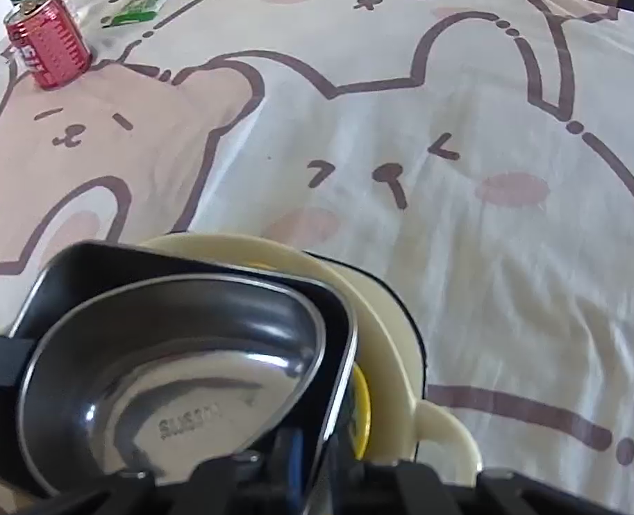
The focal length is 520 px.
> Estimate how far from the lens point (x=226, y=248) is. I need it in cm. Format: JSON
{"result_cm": 24.0}
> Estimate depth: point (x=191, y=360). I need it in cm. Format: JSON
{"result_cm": 18.4}
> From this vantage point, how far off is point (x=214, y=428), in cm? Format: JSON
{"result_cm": 17.3}
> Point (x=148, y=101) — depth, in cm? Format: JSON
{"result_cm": 41.8}
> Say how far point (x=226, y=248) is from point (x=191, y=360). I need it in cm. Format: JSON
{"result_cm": 7.0}
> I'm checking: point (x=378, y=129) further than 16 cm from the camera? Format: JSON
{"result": true}
